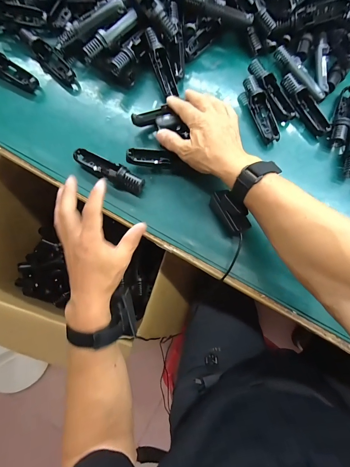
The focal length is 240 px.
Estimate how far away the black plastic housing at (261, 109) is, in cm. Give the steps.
Edges: (247, 77), (273, 141)
Actual span ≈ 12.0 cm
Apparent span = √((273 - 247)² + (141 - 77)²) = 69 px
Depth = focal length · actual span / apparent span = 240 · 12.0 / 69 = 41.7 cm
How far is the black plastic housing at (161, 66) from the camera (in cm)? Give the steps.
Edges: (149, 27), (171, 95)
Actual span ≈ 12.4 cm
Apparent span = √((171 - 149)² + (95 - 27)²) = 71 px
Depth = focal length · actual span / apparent span = 240 · 12.4 / 71 = 41.9 cm
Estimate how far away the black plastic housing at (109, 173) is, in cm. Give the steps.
Edges: (73, 152), (143, 190)
Actual span ≈ 12.8 cm
Apparent span = √((143 - 73)² + (190 - 152)²) = 80 px
Depth = focal length · actual span / apparent span = 240 · 12.8 / 80 = 38.4 cm
